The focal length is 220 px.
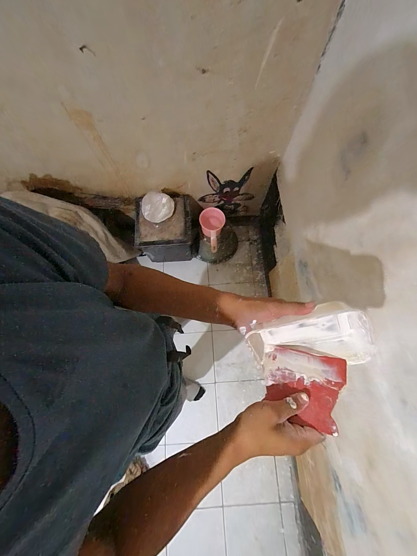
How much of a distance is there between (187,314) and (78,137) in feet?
2.706

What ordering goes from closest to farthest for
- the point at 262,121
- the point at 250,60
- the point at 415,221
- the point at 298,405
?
the point at 298,405 → the point at 415,221 → the point at 250,60 → the point at 262,121

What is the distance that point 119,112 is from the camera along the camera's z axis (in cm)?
71.4

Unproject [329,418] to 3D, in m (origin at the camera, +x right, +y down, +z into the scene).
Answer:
(0.170, 0.199, 0.311)

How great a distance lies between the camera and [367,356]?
33.0 cm

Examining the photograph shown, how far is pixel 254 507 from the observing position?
3.698 feet

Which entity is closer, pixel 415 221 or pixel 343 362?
pixel 343 362

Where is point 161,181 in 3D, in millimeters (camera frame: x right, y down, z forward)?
(-221, -454, 1036)

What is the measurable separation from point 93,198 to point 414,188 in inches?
45.57

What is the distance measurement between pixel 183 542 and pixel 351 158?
5.936 feet

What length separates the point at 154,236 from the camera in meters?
1.089

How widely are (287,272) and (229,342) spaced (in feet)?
1.834

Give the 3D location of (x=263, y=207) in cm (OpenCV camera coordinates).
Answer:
(32.9, -42.1, 131.4)

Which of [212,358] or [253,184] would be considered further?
[212,358]

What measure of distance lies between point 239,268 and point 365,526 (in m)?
1.133

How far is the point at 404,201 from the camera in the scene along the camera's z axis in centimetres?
42.4

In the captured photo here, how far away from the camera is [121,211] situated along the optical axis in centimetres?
116.2

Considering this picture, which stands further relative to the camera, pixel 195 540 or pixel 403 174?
pixel 195 540

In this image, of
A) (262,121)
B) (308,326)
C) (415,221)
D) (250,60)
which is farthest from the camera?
(262,121)

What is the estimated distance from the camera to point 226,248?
1300 millimetres

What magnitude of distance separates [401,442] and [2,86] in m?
1.376

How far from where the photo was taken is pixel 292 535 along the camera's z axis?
106.6 centimetres

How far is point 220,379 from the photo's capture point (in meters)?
1.282
